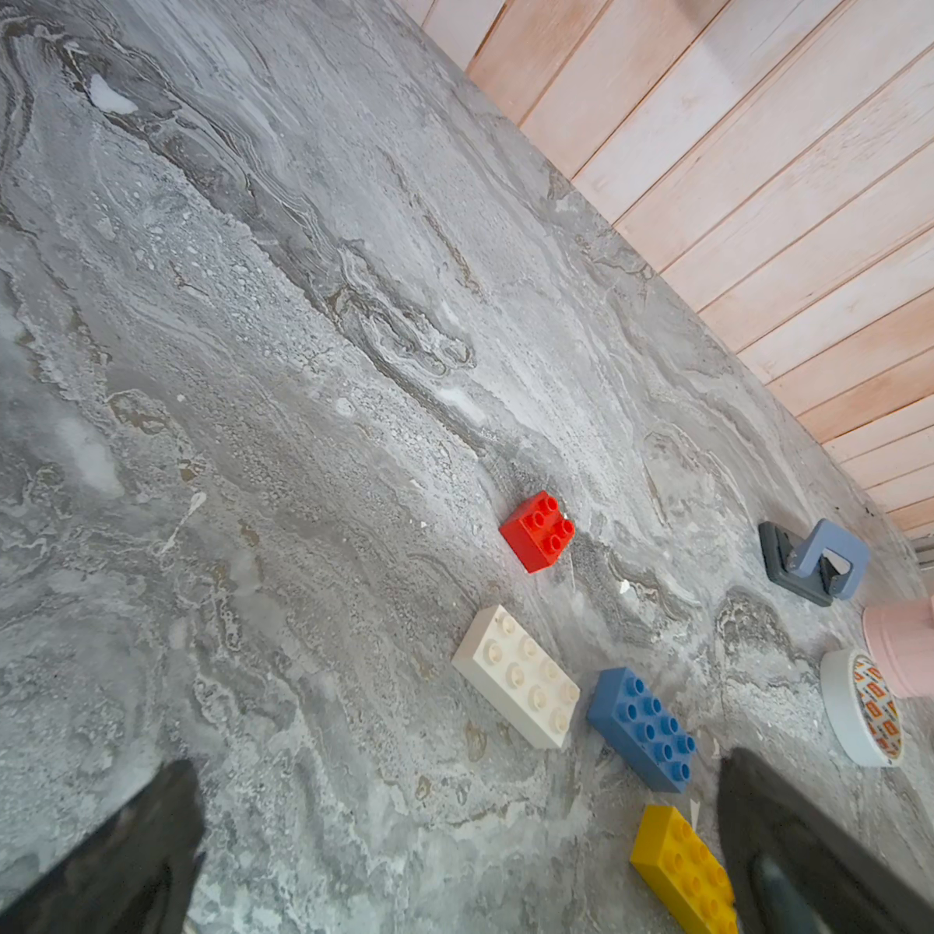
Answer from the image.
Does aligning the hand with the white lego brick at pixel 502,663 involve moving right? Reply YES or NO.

YES

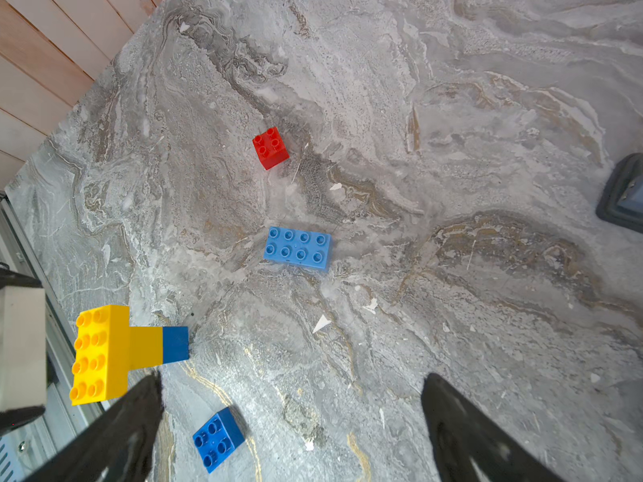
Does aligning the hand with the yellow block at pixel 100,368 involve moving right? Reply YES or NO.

NO

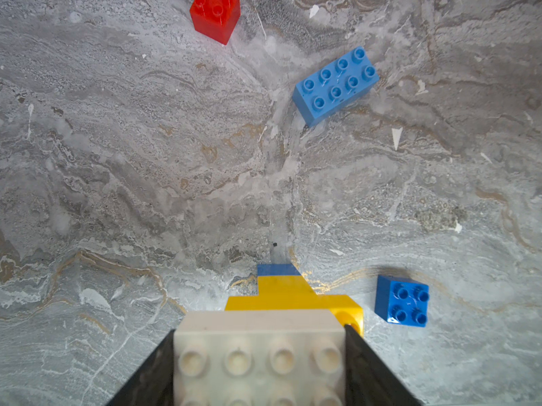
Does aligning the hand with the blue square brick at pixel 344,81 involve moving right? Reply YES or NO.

YES

